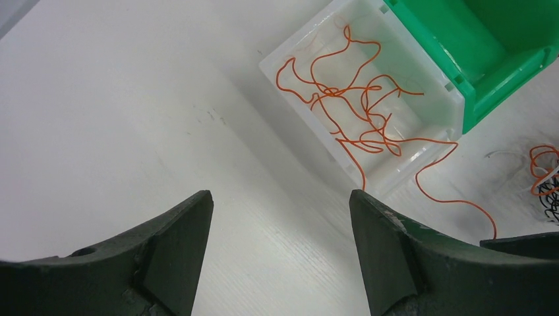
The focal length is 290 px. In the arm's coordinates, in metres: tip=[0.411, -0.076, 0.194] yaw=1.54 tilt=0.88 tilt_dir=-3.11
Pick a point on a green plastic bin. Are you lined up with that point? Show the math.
Green plastic bin: at (488, 39)
Going straight down, the gripper lands at: (293, 174)
Error right in the image ≈ 0.217 m
Error up in the image ≈ 0.152 m
Image right, in the arm's axes = (cos(yaw), sin(yaw)) = (cos(1.54), sin(1.54)) = (0.031, 1.000)
Image up, in the arm's axes = (-sin(yaw), cos(yaw)) = (-1.000, 0.031)
Move = error right * image right + error up * image up = 0.217 * (0.031, 1.000) + 0.152 * (-1.000, 0.031) = (-0.145, 0.222) m
Target = tip + move = (0.411, -0.076) + (-0.145, 0.222) = (0.266, 0.146) m
Length of the move = sqrt((-0.145)^2 + 0.222^2) = 0.265 m
Lined up (within 0.02 m)? 0.265 >= 0.02, so no
